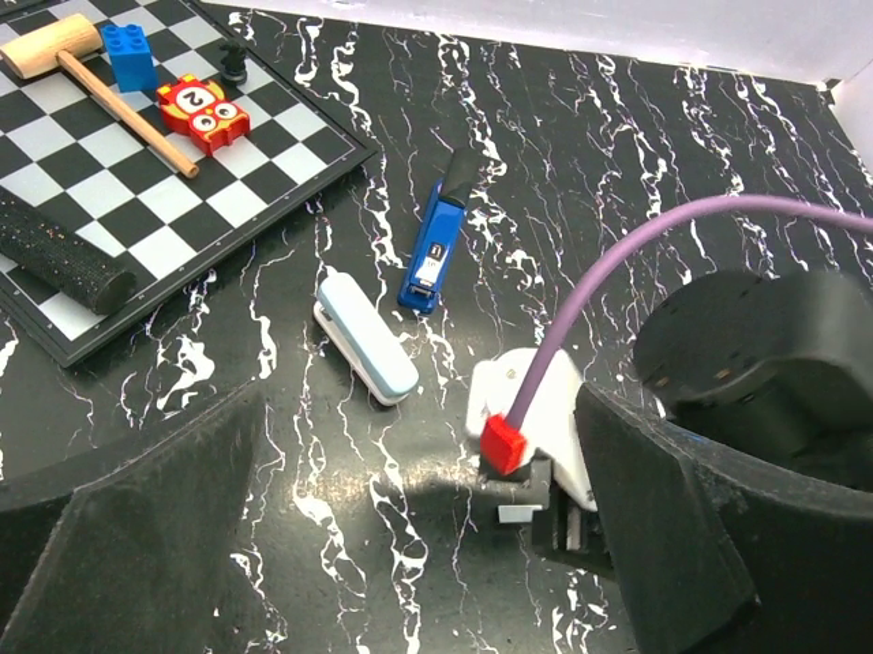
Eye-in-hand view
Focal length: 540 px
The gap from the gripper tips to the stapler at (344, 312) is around 25 centimeters.
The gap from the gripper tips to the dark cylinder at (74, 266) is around 31 centimeters.
